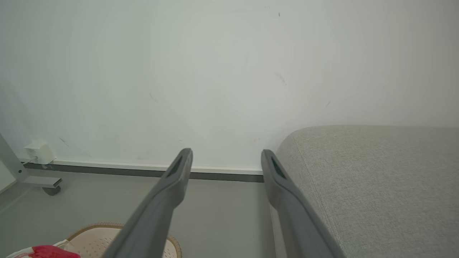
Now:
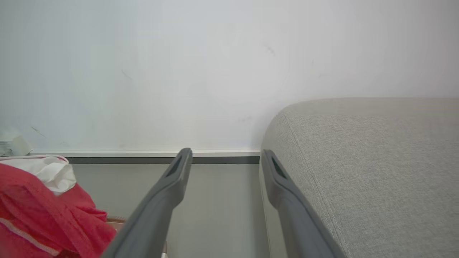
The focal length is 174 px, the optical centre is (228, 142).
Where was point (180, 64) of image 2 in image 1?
[199, 89]
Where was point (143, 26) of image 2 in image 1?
[170, 56]
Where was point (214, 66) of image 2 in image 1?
[230, 92]
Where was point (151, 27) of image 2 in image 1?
[177, 57]
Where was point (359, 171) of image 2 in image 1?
[359, 195]
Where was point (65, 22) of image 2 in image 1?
[102, 49]
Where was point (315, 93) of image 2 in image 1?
[322, 119]
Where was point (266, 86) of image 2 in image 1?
[276, 111]
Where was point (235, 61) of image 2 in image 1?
[249, 88]
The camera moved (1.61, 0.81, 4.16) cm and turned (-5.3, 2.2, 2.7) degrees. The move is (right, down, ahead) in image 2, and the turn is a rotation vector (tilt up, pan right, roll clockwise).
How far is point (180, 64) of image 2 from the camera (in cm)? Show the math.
In image 1: (199, 89)
Lens distortion: small
Corrected for the turn = (199, 89) rotated by (5.3, -2.2, -2.7) degrees = (188, 72)
Disparity in x = 188 - 180 = 8 px, too small to triangulate
Estimated depth ≈ 50.1 cm
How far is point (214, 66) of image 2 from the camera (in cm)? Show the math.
In image 1: (230, 92)
Lens distortion: small
Corrected for the turn = (230, 92) rotated by (5.3, -2.2, -2.7) degrees = (220, 74)
Disparity in y = 74 - 66 = 8 px, too small to triangulate
Estimated depth ≈ 50.1 cm
